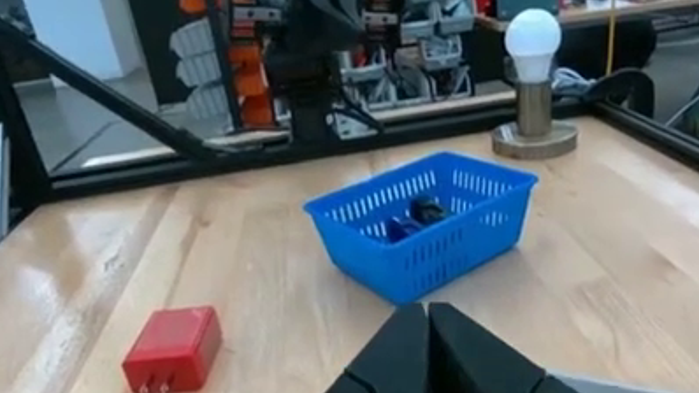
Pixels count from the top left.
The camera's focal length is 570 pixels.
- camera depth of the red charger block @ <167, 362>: 340 mm
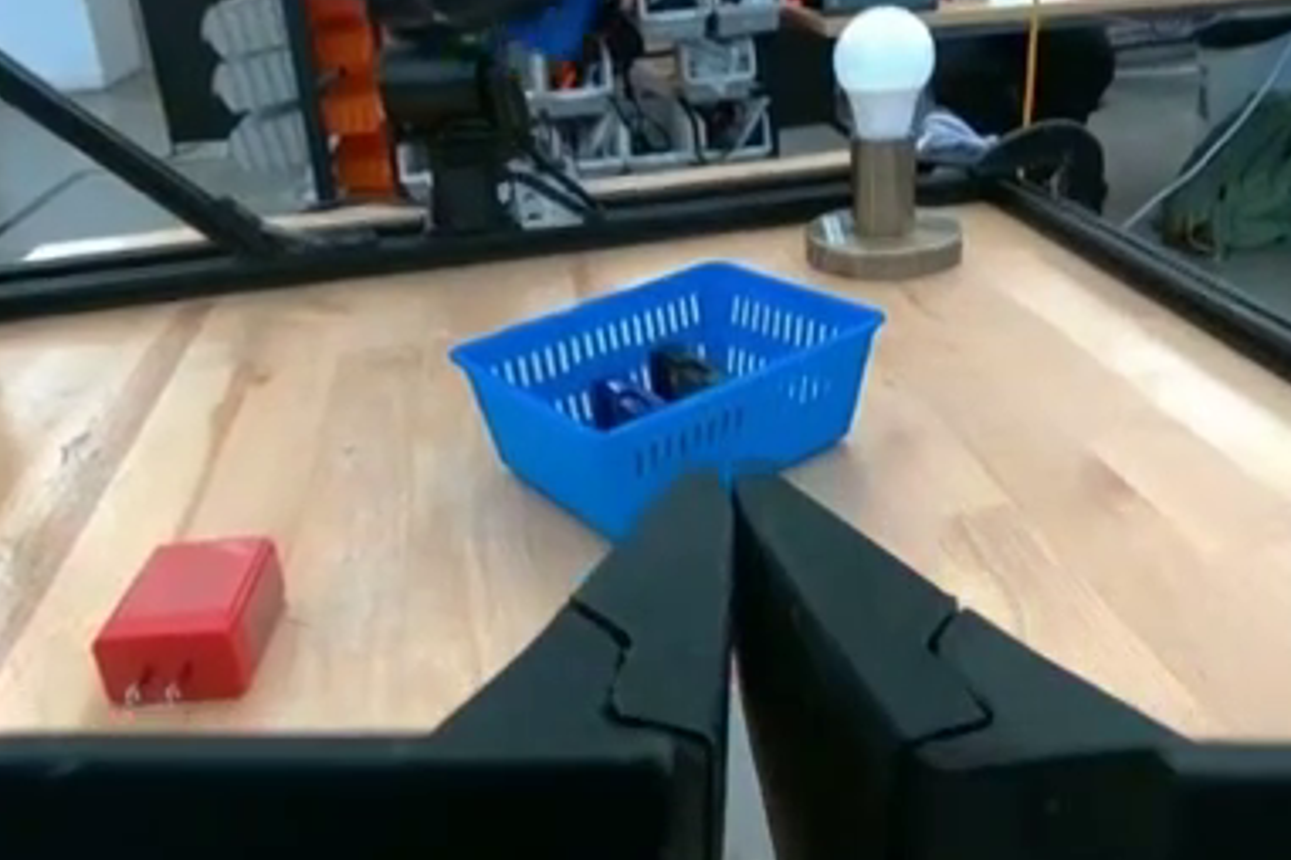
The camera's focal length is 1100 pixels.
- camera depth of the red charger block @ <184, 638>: 343 mm
